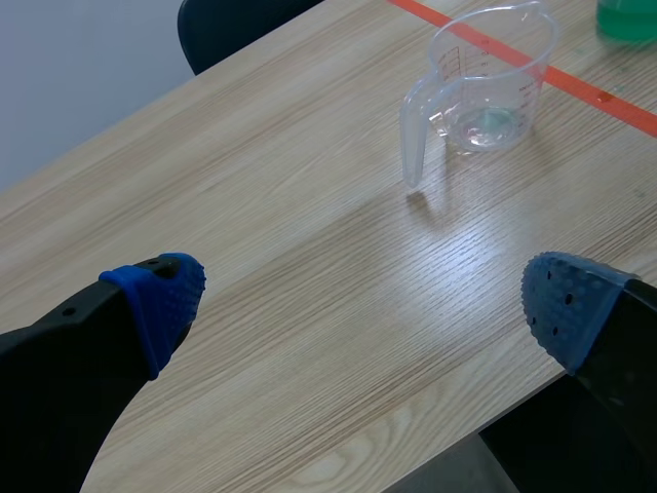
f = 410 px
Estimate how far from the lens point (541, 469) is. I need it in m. That's 0.42 metres.
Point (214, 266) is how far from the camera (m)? Somewhere near 0.38 metres.
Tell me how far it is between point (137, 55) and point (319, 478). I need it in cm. About 91 centimetres.
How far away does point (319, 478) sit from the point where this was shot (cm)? Looks like 25 centimetres.
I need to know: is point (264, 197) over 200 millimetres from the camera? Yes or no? yes
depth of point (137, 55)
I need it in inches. Roughly 33 inches from the viewpoint.
